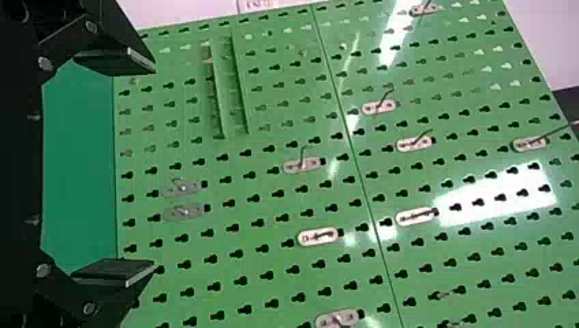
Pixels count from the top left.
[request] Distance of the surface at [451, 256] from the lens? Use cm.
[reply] 59.5 centimetres
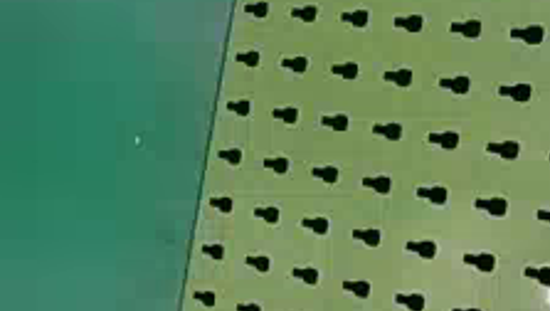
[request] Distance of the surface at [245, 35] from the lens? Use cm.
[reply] 58.2 centimetres
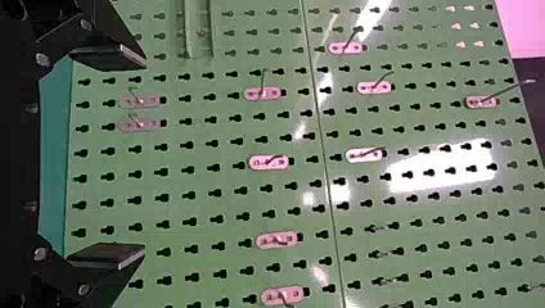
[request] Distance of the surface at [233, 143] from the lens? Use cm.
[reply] 60.7 centimetres
